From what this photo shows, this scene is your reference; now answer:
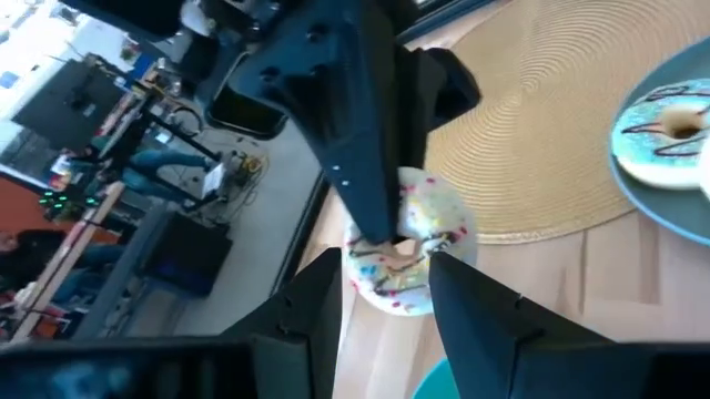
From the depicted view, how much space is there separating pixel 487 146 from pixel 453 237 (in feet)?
1.197

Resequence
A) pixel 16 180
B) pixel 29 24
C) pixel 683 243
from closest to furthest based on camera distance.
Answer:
pixel 683 243, pixel 16 180, pixel 29 24

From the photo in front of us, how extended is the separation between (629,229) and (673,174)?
0.195 ft

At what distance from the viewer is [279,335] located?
0.058 m

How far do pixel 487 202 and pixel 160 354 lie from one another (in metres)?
0.404

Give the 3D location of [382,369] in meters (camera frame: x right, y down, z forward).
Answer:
(0.025, 0.171, 0.367)

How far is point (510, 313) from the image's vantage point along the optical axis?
0.225 feet

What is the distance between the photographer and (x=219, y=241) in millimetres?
2824

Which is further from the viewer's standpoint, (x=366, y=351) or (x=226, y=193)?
(x=226, y=193)

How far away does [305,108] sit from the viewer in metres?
0.130

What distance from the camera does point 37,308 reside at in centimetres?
189.1

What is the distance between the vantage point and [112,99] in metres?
2.726

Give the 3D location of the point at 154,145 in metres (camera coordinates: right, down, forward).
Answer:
(-1.712, -0.482, 3.008)

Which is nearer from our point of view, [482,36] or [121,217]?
[482,36]

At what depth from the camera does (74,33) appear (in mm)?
3064

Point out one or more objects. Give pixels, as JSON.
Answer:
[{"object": "white sprinkled donut", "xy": [408, 253]}]

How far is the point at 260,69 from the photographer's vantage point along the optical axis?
5.02 inches

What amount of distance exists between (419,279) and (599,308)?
0.780 feet
